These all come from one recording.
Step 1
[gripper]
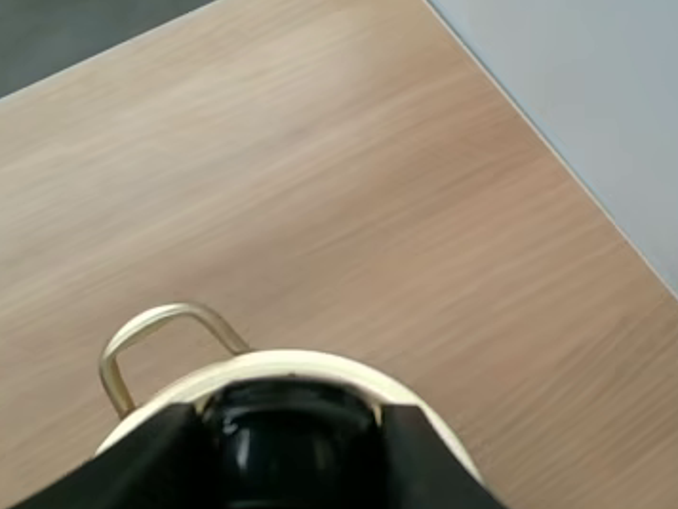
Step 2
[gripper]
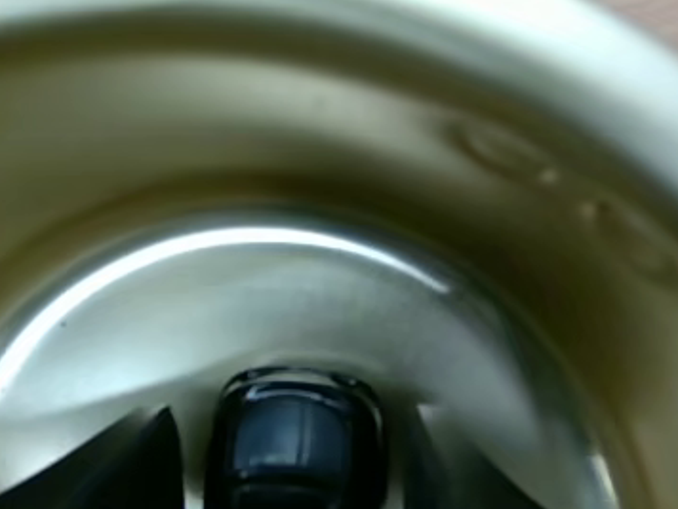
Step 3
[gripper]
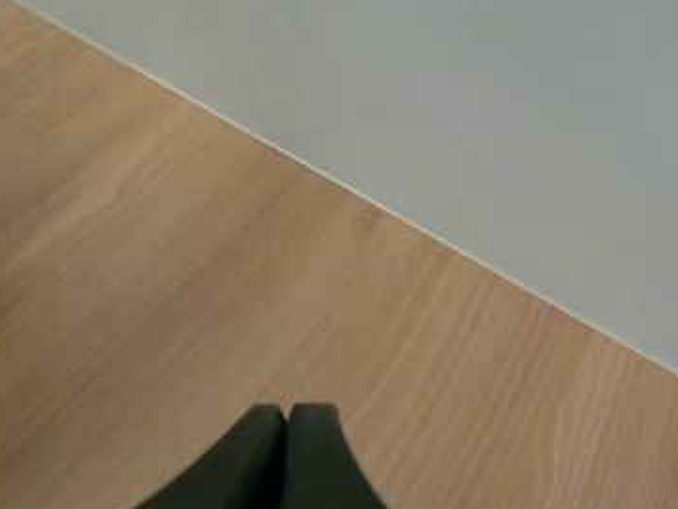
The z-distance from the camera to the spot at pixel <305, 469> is 92 mm.
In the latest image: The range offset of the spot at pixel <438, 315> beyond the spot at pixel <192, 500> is 283 mm.
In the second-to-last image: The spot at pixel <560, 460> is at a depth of 122 mm.
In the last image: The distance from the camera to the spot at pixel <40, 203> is 373 mm.
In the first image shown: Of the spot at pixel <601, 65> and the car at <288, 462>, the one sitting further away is the spot at pixel <601, 65>.
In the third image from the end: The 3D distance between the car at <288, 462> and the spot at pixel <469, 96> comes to 359 mm.
